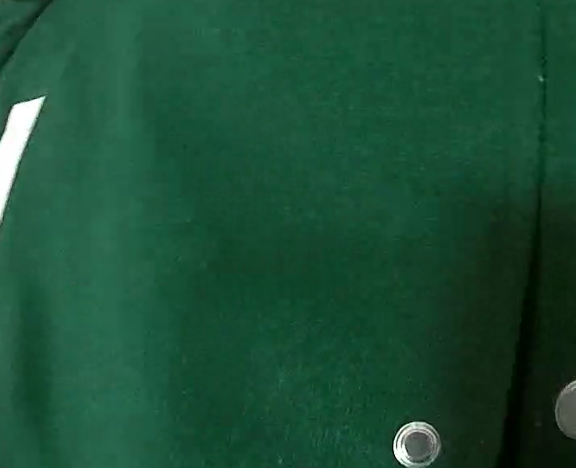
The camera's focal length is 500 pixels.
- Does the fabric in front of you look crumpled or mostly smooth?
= Mostly smooth
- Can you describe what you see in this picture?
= A close-up of dark green fabric, perhaps a garment, with round metallic snaps near the bottom right and a white strip at the left edge.
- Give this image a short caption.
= Green cloth with round snaps, up close
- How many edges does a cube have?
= A cube has twelve edges.
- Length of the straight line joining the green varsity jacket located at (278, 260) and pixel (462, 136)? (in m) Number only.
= 0.054
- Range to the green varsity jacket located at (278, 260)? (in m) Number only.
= 0.116
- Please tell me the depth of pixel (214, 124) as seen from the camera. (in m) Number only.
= 0.137
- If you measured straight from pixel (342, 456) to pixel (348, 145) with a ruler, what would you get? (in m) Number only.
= 0.073
